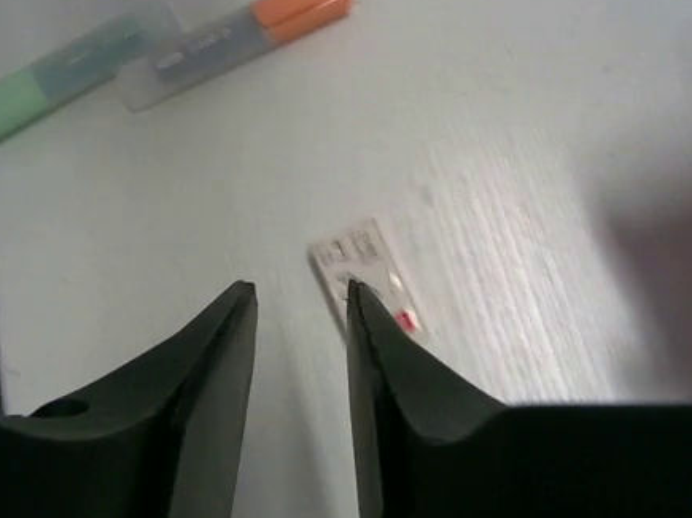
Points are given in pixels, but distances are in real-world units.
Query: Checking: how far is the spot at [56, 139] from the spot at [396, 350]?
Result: They're about 256 millimeters apart.
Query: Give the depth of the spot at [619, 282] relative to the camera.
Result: Roughly 265 millimeters.
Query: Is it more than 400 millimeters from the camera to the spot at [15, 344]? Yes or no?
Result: No.
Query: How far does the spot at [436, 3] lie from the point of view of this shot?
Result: The depth is 291 millimeters.
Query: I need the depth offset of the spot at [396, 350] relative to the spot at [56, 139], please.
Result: Just about -195 millimeters.
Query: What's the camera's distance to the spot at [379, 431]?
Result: Looks like 65 millimeters.
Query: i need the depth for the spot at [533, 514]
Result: Around 32 millimeters.
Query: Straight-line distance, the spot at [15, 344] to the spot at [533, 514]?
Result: I get 299 millimeters.
